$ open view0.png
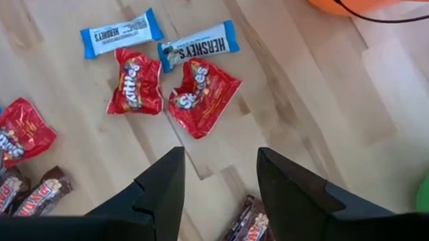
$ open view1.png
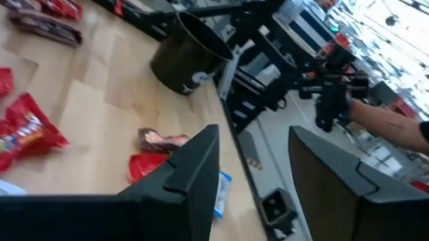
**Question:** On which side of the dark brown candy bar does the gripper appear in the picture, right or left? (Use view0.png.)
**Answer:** Right.

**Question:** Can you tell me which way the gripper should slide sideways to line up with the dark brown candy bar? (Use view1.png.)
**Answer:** Left.

